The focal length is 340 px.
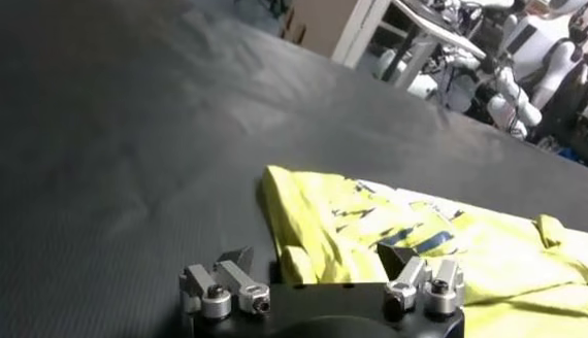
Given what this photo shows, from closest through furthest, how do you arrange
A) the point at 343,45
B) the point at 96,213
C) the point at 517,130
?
the point at 96,213 < the point at 343,45 < the point at 517,130

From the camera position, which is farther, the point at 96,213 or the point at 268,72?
the point at 268,72

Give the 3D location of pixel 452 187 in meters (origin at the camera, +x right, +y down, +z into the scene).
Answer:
(0.210, 0.024, 0.440)

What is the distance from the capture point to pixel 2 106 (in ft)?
0.813

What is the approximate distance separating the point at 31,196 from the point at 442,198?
39.7 centimetres

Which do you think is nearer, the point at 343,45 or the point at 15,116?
the point at 15,116

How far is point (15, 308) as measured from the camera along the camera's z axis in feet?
0.552

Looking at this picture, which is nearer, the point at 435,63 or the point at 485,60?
the point at 485,60

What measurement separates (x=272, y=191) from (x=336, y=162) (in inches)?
4.51

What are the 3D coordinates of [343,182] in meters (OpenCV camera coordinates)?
(0.047, 0.013, 0.321)

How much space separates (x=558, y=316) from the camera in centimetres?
29.6

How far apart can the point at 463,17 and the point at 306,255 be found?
122.89 inches

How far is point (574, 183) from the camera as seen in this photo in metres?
0.675

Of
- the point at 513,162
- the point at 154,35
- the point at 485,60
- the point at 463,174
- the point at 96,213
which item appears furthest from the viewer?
the point at 485,60

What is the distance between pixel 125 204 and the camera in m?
0.231

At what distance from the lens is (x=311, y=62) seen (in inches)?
21.23

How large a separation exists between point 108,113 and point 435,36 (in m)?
1.463

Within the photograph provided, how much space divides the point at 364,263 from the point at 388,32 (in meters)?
4.040

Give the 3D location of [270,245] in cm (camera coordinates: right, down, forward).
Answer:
(-1.7, 5.8, 25.5)

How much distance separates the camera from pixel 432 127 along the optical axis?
1.851 ft

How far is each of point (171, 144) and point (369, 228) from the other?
0.182 m

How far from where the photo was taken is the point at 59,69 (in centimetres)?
29.8

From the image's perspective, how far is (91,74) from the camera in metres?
0.309
